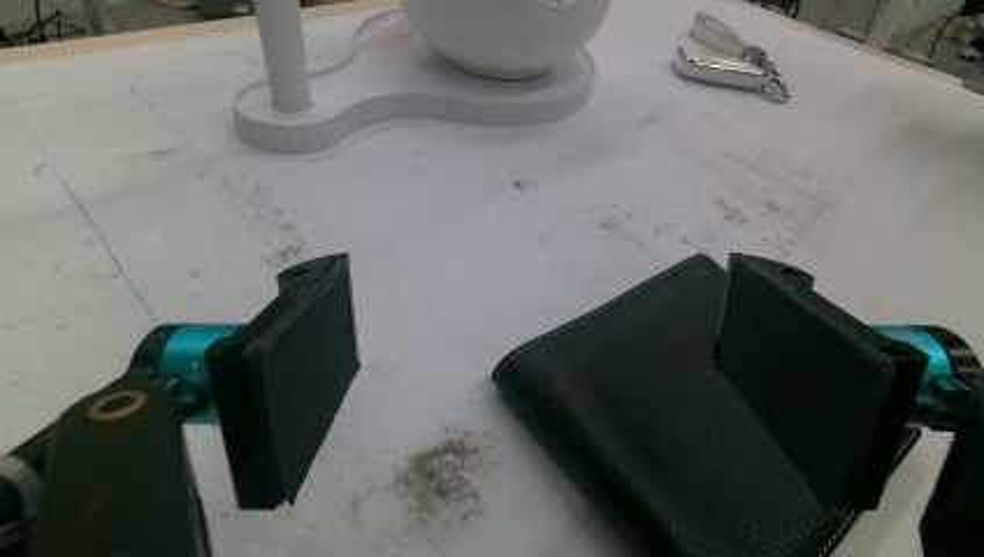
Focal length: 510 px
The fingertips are seven centimetres off the tabletop.
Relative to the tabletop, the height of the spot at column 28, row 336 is zero centimetres.
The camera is fifteen centimetres above the tabletop.
